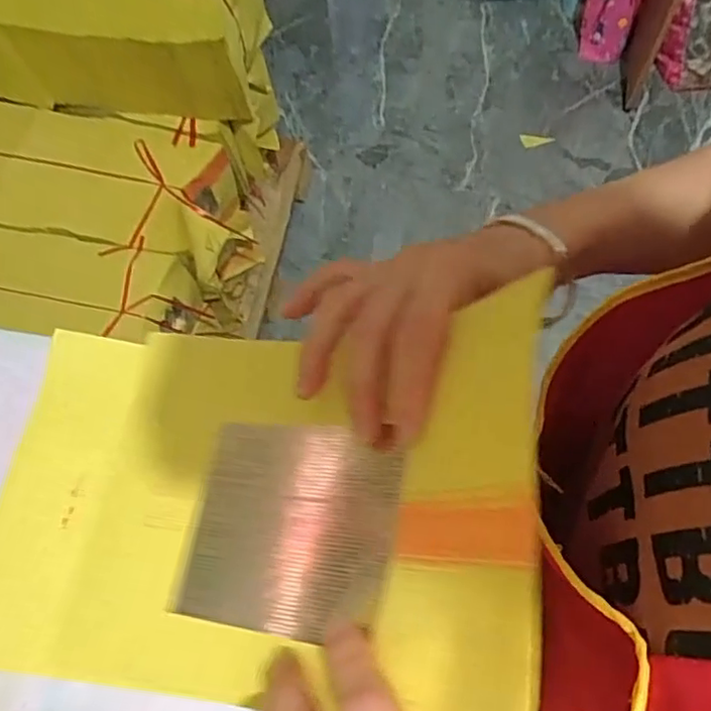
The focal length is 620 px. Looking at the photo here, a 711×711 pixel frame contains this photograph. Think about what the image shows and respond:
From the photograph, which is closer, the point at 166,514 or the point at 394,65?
the point at 166,514

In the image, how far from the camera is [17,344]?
51.0cm

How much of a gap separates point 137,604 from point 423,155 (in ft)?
5.155

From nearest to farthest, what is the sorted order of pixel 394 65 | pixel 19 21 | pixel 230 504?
pixel 230 504 < pixel 19 21 < pixel 394 65

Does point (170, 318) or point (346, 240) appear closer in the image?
point (170, 318)

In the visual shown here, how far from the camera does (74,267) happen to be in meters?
1.055

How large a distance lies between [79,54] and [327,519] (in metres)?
1.068

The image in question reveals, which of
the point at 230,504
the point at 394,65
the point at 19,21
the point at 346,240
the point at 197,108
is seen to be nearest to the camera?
the point at 230,504

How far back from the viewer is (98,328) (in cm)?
102.8

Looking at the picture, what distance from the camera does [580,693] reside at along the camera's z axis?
0.223m

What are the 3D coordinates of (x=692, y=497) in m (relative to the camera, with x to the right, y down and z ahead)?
(0.096, 0.041, 0.166)

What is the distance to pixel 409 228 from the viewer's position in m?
1.607

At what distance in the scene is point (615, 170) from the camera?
168.3 centimetres

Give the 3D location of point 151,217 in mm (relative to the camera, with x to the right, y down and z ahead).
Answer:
(-330, -222, 1089)

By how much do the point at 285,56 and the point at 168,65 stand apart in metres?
0.790

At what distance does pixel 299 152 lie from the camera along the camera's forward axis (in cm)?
158.6

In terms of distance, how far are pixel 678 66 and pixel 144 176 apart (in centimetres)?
149.3

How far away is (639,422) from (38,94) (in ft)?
4.132

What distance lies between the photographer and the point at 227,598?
0.266 m

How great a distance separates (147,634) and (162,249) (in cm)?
87.5

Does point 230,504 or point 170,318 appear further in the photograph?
point 170,318

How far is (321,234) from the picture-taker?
5.211ft

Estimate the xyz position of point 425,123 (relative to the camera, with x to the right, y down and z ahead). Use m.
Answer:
(0.195, -0.620, 1.731)
